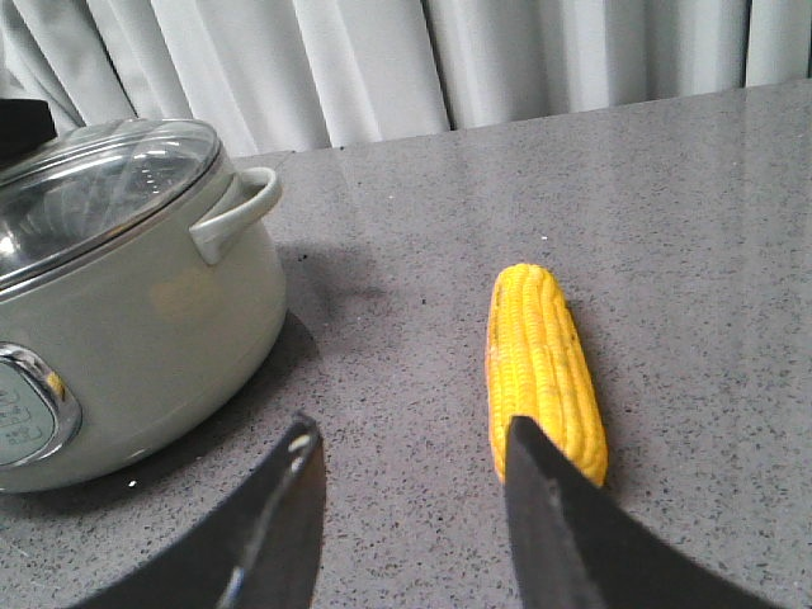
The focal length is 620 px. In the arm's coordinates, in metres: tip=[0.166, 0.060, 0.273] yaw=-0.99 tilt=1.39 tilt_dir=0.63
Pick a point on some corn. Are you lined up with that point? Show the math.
Corn: pixel (537, 373)
Going straight down, the gripper lands: below the picture
Gap right in the picture ~ 0.034 m
Gap up in the picture ~ 0.141 m
Picture right, in the arm's axes = (cos(yaw), sin(yaw)) = (cos(-0.99), sin(-0.99)) = (0.549, -0.836)
Picture up, in the arm's axes = (-sin(yaw), cos(yaw)) = (0.836, 0.549)
Move = gap right * picture right + gap up * picture up = 0.034 * (0.549, -0.836) + 0.141 * (0.836, 0.549) = (0.137, 0.049) m
Target = tip + move = (0.166, 0.060) + (0.137, 0.049) = (0.303, 0.109) m
Distance to move = sqrt(0.137**2 + 0.049**2) = 0.145 m
Lined up (within 0.02 m)? 0.145 >= 0.02, so no
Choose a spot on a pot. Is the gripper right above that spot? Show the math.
Pot: pixel (142, 279)
Going straight down, the gripper lands: below the picture
Gap right in the picture ~ -0.148 m
Gap up in the picture ~ 0.197 m
Picture right, in the arm's axes = (cos(yaw), sin(yaw)) = (cos(-0.99), sin(-0.99)) = (0.549, -0.836)
Picture up, in the arm's axes = (-sin(yaw), cos(yaw)) = (0.836, 0.549)
Move = gap right * picture right + gap up * picture up = -0.148 * (0.549, -0.836) + 0.197 * (0.836, 0.549) = (0.083, 0.232) m
Target = tip + move = (0.166, 0.060) + (0.083, 0.232) = (0.249, 0.292) m
Distance to move = sqrt(0.083**2 + 0.232**2) = 0.246 m
Lined up (within 0.02 m)? 0.246 >= 0.02, so no
